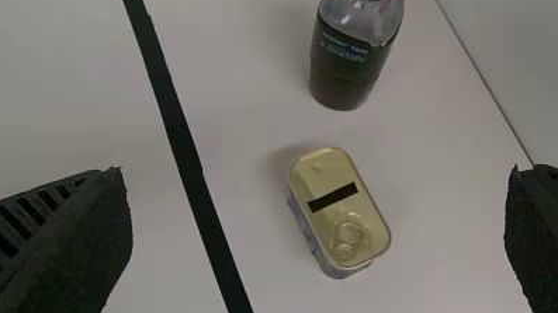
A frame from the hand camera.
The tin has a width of 6 cm.
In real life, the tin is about 10 cm long.
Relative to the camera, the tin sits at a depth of 44 cm.
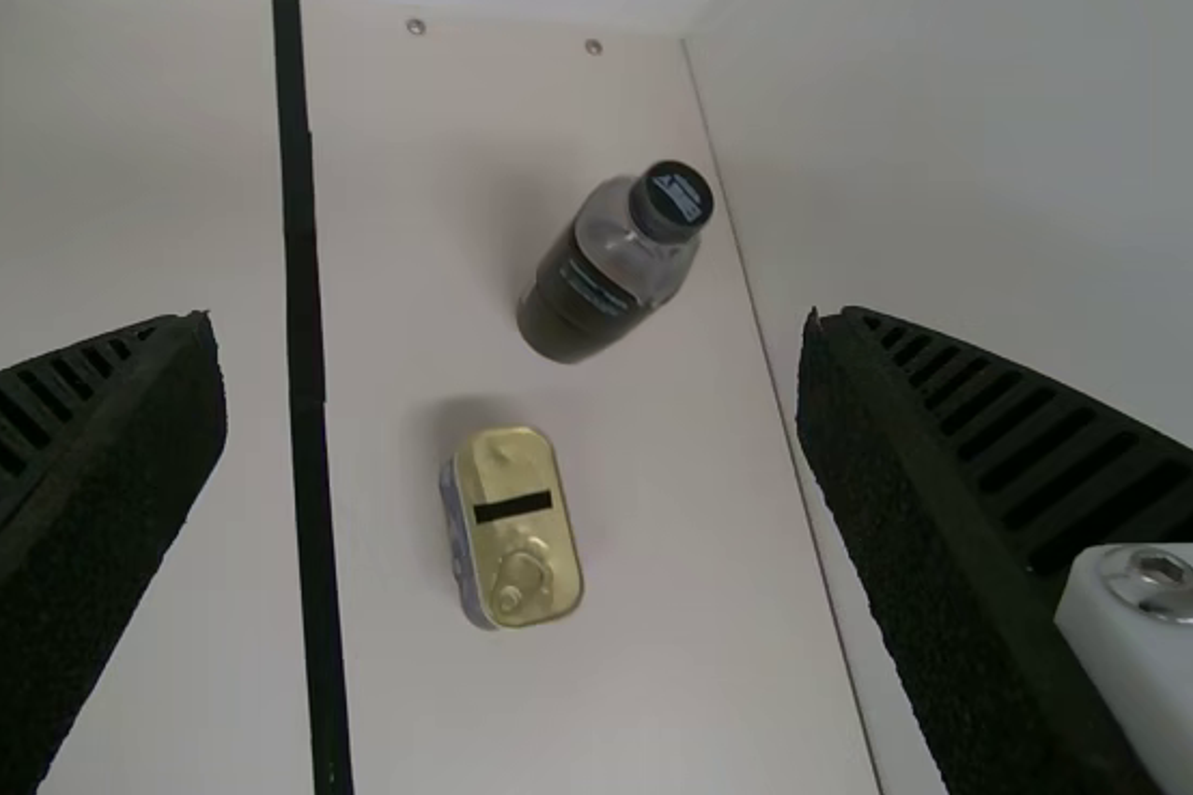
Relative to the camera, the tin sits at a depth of 44 cm.
